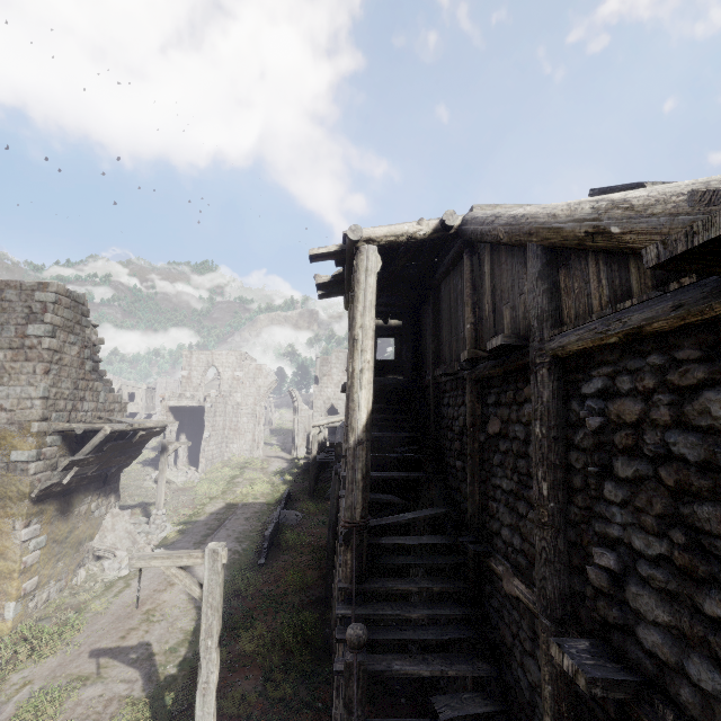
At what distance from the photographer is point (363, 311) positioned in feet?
22.1

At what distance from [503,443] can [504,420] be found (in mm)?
336

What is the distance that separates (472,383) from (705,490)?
4.11 meters

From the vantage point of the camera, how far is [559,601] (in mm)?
3594

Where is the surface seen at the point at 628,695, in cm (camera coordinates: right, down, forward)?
(194, 243, 262)

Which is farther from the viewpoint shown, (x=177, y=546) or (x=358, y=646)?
(x=177, y=546)

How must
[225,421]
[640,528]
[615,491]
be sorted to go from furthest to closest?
[225,421] → [615,491] → [640,528]

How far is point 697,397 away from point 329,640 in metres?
11.6

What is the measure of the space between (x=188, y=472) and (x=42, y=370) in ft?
61.3

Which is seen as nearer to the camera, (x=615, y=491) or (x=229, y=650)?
(x=615, y=491)

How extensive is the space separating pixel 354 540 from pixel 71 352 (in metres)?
13.7

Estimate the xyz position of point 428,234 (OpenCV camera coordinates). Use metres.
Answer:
(1.35, -2.49, 7.13)

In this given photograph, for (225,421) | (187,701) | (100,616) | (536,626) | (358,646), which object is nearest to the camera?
(536,626)

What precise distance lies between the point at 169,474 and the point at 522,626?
97.0ft

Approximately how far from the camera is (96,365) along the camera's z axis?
701 inches

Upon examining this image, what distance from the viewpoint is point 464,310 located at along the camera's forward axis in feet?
23.8

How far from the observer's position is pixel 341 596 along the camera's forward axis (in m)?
6.02

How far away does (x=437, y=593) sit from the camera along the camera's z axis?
26.4ft

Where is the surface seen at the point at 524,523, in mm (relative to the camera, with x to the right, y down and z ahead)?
(2067, 2053, 4547)

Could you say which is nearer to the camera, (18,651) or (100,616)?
(18,651)

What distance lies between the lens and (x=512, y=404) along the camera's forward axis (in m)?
5.14

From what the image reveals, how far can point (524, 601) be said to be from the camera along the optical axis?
4.26 meters

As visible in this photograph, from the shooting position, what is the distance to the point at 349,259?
7.73 metres
